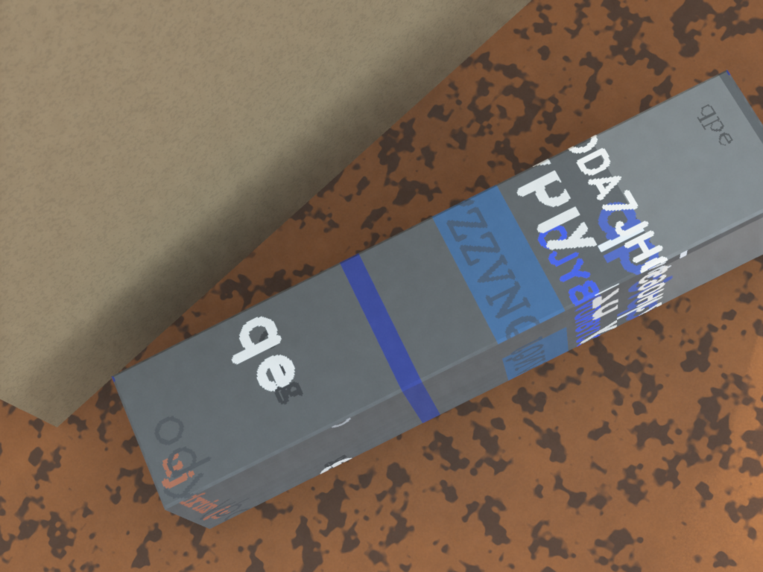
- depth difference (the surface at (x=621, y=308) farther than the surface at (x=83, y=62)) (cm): 8.5
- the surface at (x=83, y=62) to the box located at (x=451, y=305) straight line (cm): 12.0
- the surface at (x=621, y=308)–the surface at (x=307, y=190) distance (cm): 10.6
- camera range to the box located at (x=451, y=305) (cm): 34.9
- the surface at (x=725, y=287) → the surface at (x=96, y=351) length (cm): 18.7
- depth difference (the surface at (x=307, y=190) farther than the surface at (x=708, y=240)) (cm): 6.2
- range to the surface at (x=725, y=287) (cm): 38.4
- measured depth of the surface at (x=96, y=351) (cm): 38.6
